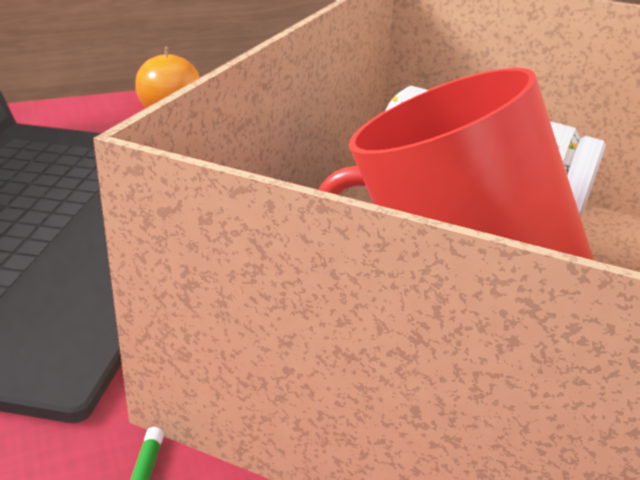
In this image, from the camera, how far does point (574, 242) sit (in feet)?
1.155

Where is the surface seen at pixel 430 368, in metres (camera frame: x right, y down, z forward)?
(0.045, 0.052, 0.308)

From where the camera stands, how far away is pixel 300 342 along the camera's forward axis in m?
0.331

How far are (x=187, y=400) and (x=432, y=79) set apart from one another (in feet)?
1.244

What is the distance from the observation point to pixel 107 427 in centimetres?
41.2

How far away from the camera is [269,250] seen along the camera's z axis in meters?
0.314

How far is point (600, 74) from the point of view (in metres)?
0.588

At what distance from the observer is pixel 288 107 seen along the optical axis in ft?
1.611

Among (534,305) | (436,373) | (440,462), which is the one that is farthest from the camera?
(440,462)

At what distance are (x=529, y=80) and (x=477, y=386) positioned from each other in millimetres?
139

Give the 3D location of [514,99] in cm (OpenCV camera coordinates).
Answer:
(8.3, -6.0, 32.3)

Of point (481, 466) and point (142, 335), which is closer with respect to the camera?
point (481, 466)

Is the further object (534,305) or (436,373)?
(436,373)

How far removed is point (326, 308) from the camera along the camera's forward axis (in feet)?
1.036

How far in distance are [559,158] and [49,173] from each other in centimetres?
43.6

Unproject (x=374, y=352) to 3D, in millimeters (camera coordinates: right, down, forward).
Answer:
(23, 47, 316)

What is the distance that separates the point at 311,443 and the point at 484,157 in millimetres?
156

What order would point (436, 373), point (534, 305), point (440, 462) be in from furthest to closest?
point (440, 462) → point (436, 373) → point (534, 305)

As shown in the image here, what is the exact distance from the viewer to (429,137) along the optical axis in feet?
1.335

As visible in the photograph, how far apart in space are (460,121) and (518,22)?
0.235 m

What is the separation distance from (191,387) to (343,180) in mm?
128

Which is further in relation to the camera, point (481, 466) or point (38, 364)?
point (38, 364)

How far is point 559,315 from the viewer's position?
27.1 cm
